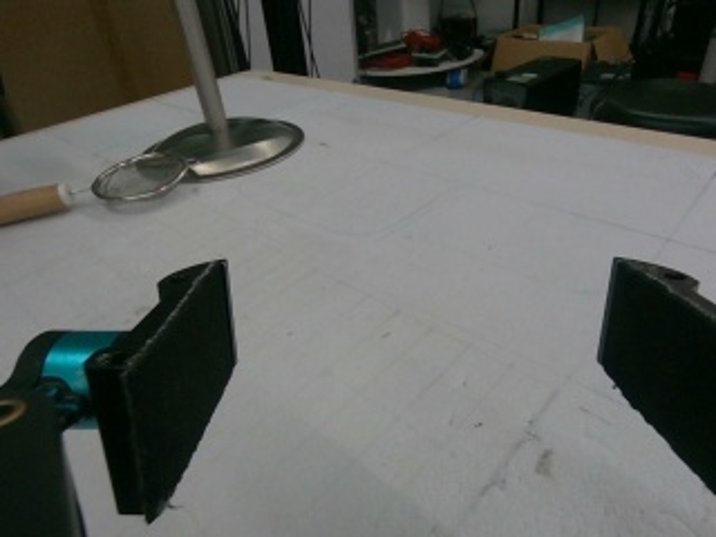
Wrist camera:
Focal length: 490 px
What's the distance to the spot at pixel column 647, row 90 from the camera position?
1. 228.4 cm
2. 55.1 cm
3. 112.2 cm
3

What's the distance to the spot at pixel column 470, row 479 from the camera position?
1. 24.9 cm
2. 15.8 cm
2

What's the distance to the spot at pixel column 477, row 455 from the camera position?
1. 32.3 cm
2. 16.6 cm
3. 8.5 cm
2

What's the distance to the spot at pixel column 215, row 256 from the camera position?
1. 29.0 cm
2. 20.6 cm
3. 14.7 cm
1

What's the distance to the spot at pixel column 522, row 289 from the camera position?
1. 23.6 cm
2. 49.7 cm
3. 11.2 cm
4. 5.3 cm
1

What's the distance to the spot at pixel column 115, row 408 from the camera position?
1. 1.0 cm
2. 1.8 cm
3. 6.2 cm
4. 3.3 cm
3

